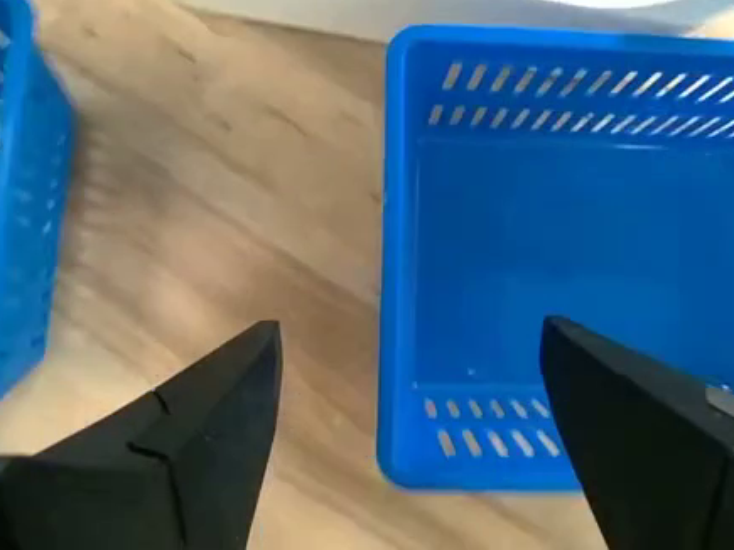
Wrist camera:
| fingertip distance (the blue basket seen at (625, 247)) | 13 cm. |
